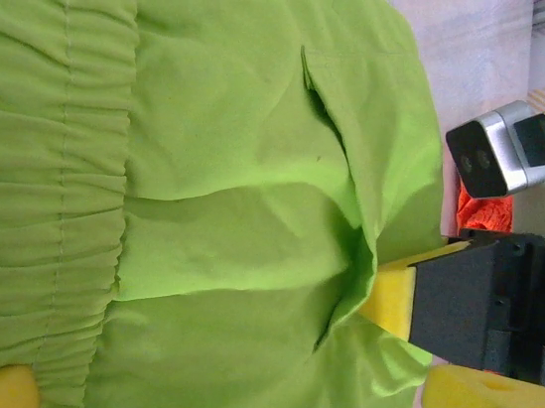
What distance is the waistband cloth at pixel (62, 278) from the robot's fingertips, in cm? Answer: 4.9 cm
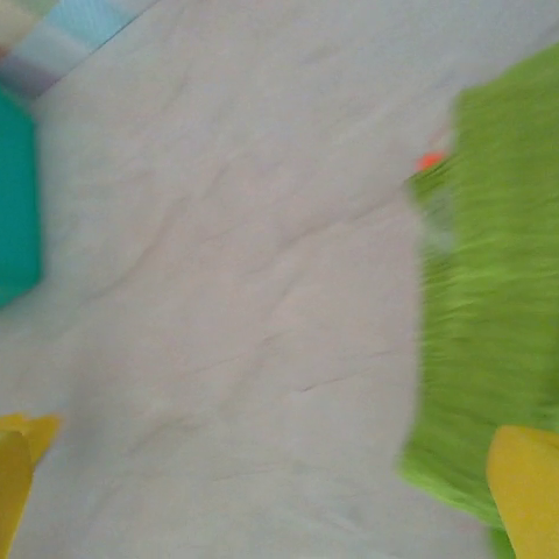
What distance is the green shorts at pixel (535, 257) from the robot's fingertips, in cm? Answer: 17.8 cm
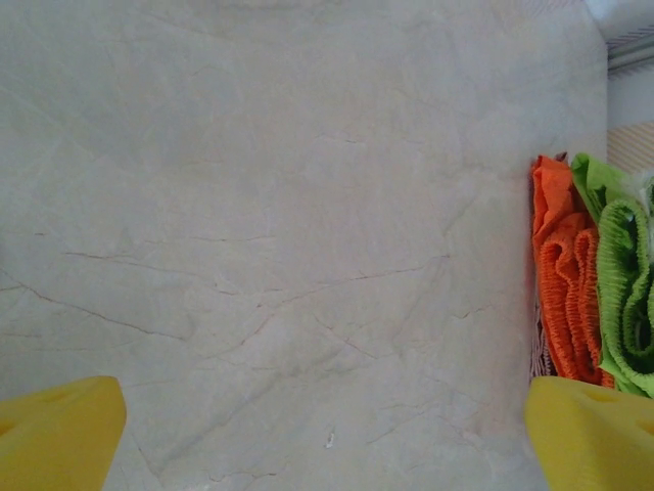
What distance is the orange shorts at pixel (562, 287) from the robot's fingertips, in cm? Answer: 37.8 cm
